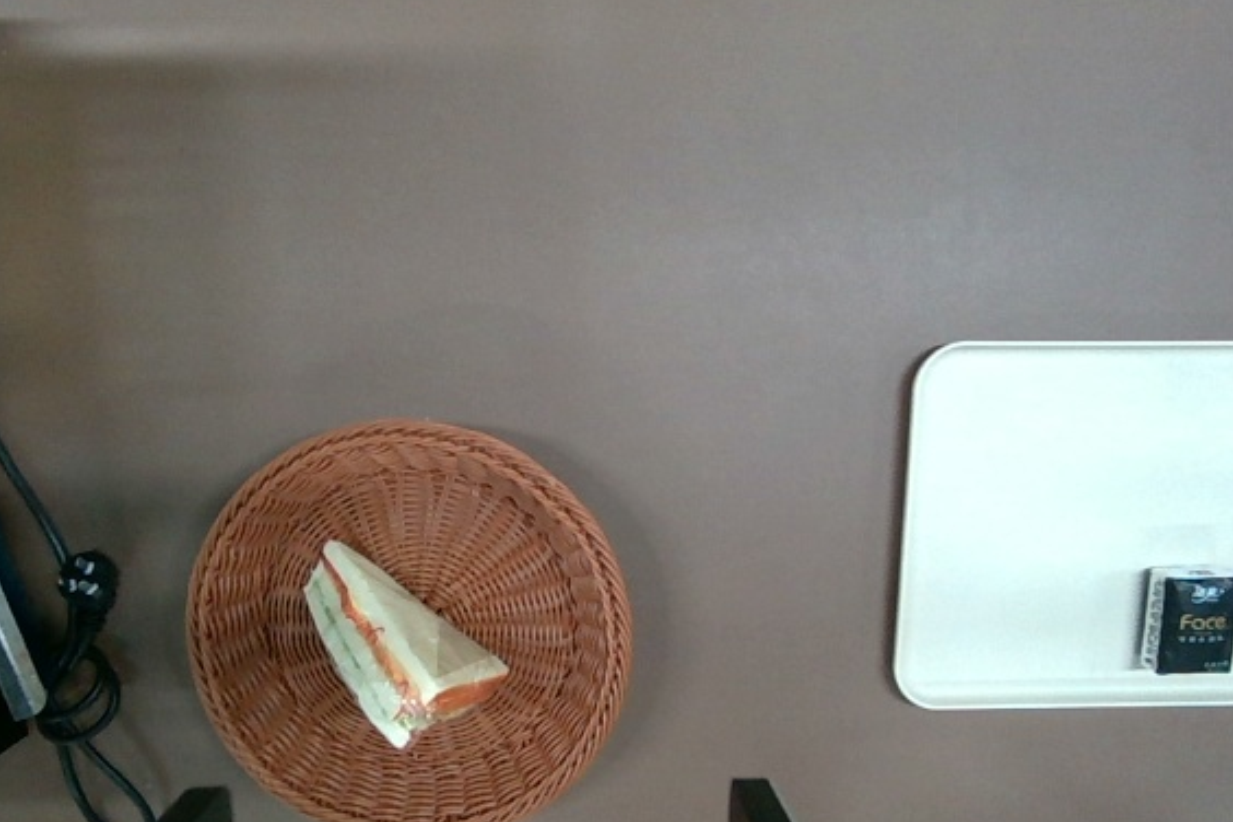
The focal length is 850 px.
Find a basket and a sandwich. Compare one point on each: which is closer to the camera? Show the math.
Basket: pixel (462, 519), depth ≈ 59.1 cm
Sandwich: pixel (414, 672), depth ≈ 50.5 cm
Comparison: 50.5 < 59.1
Answer: sandwich
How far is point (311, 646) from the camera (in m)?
0.61
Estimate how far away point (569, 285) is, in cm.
57.3
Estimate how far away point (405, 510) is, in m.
0.59
